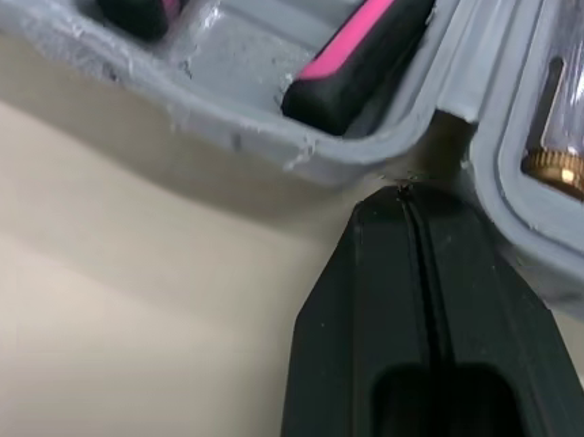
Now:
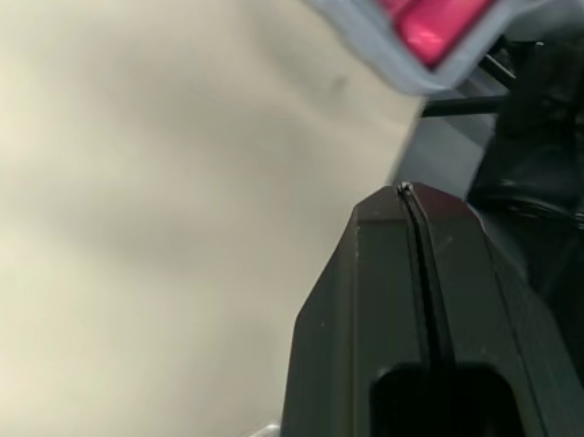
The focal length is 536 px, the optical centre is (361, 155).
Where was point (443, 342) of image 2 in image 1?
on the gripper
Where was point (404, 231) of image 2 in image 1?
on the gripper
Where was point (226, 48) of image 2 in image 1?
out of view
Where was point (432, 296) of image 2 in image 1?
on the gripper
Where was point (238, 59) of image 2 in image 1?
out of view
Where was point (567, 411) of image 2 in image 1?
on the gripper
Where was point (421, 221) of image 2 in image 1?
on the gripper
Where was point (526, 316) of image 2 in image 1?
on the gripper
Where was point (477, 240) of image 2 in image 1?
on the gripper
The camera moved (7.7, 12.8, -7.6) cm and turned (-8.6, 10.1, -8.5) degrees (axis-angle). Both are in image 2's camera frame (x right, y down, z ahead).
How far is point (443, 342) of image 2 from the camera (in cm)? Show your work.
Same point in image 1: it moves with the camera, so can't triangulate
Depth by eye ≈ 5.9 cm
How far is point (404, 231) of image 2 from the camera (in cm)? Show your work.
Same point in image 1: it moves with the camera, so can't triangulate
Depth by eye ≈ 7.3 cm
